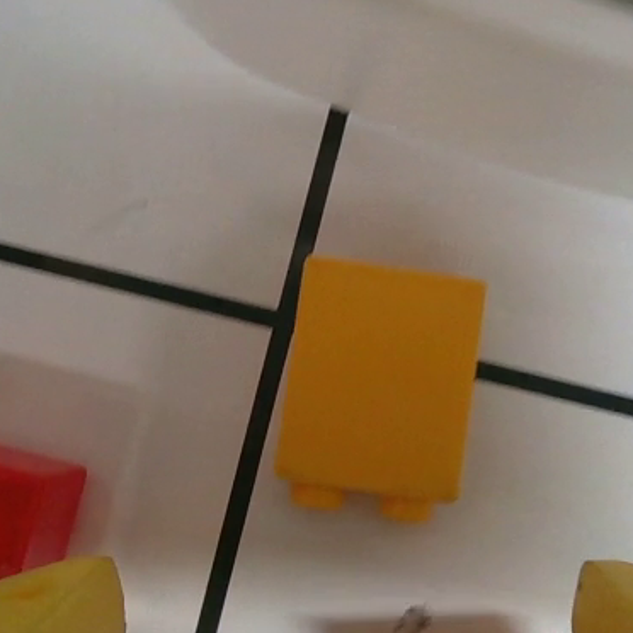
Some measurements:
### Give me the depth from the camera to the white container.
95 mm

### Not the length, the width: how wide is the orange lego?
31 mm

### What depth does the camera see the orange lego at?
114 mm

